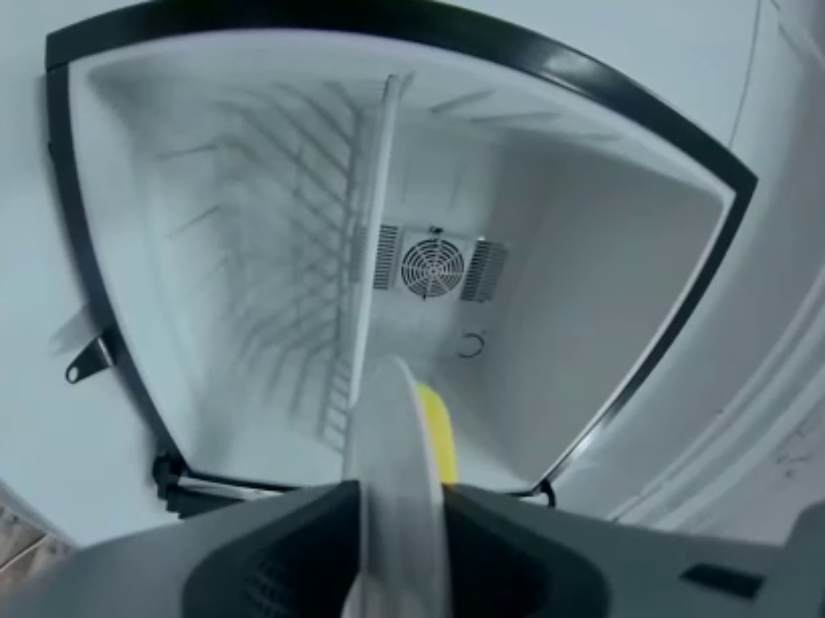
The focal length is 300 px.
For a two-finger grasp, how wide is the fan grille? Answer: Probably around 74 mm.
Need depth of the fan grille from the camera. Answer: Looks like 355 mm.
